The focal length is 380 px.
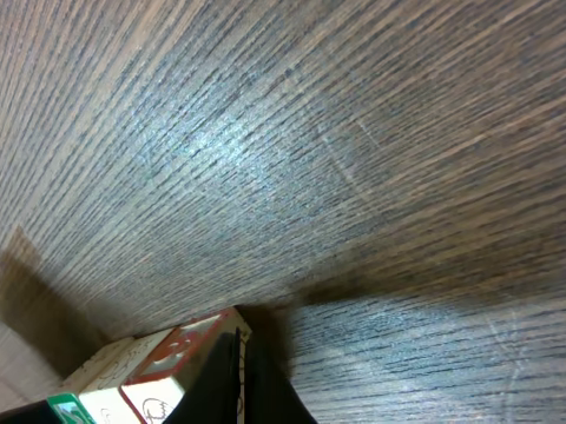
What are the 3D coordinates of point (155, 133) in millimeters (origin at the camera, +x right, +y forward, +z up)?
(-33, 97, 20)

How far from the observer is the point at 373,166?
0.250 ft

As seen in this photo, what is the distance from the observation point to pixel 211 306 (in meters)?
0.12

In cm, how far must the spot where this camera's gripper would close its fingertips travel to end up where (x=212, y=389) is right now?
3.0

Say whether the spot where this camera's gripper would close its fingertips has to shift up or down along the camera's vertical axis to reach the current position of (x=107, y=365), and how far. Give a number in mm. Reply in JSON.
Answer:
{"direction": "down", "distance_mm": 21}

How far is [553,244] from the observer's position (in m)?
0.07

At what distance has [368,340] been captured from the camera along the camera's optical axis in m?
0.10

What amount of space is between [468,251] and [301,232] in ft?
0.11

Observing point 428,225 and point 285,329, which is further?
point 285,329

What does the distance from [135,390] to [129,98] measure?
7.8 centimetres

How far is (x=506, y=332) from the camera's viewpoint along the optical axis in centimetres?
7.9

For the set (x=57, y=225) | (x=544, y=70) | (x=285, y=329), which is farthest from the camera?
(x=57, y=225)

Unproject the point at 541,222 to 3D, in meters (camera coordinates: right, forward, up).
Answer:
(0.043, 0.068, -0.002)

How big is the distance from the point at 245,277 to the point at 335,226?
3.2 centimetres

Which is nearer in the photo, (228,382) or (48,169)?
(228,382)

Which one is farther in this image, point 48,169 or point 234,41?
point 48,169

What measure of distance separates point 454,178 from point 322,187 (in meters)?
0.03

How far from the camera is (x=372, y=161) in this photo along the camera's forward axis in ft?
0.25

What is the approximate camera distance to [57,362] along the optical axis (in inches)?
7.69

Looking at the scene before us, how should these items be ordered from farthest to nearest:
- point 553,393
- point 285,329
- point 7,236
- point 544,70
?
point 7,236 > point 285,329 > point 553,393 > point 544,70

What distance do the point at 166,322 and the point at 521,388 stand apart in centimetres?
10.1

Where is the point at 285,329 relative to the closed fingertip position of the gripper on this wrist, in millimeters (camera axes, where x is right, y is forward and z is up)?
(11, 11, 3)

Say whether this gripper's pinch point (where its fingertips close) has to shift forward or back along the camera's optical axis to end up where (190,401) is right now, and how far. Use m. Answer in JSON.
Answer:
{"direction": "back", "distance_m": 0.034}

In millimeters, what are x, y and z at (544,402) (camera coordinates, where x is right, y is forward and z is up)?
(52, 82, -38)

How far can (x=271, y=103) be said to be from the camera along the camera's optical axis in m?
0.08

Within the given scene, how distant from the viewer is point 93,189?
11.8cm

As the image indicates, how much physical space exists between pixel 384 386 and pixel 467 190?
56mm
